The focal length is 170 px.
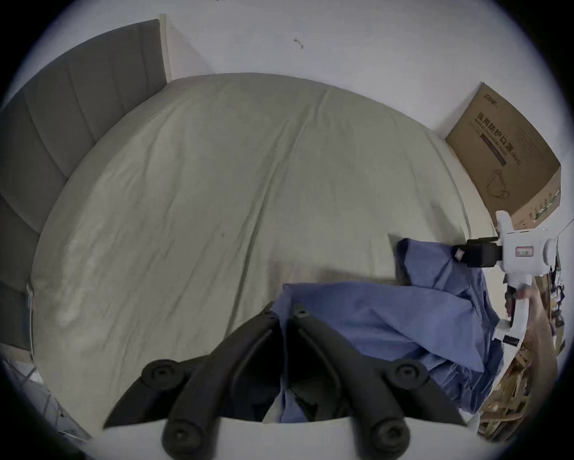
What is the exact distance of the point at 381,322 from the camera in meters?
0.152

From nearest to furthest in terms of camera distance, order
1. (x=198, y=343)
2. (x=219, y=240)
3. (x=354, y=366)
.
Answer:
(x=354, y=366)
(x=198, y=343)
(x=219, y=240)

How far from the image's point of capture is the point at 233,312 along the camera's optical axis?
0.153m

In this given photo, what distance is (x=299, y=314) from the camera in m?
0.085

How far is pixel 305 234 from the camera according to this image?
205 millimetres

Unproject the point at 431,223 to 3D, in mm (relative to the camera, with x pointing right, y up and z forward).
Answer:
(274, 13, 257)

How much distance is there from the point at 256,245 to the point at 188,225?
0.087 meters

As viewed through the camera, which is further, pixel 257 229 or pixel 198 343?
pixel 257 229

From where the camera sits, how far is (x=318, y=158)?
27.5 cm

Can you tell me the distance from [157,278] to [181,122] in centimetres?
33.3

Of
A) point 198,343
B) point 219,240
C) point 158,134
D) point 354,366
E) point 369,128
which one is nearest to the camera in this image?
point 354,366

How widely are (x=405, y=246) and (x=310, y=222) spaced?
145mm

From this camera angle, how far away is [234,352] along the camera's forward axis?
0.056m

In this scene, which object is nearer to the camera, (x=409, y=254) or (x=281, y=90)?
(x=409, y=254)

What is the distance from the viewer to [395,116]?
1.734 ft

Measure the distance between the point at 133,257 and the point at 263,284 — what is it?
6.46 inches

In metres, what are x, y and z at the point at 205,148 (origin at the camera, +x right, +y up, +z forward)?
(-0.137, 0.137, 0.253)

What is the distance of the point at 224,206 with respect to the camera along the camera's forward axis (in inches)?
8.11

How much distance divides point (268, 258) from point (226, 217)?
0.234ft

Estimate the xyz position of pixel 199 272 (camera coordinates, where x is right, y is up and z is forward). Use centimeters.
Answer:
(-9.2, -4.5, 16.5)

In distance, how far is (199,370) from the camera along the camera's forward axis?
0.044 metres

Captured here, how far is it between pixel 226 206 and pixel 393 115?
75.3 cm

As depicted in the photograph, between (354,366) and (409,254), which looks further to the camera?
(409,254)
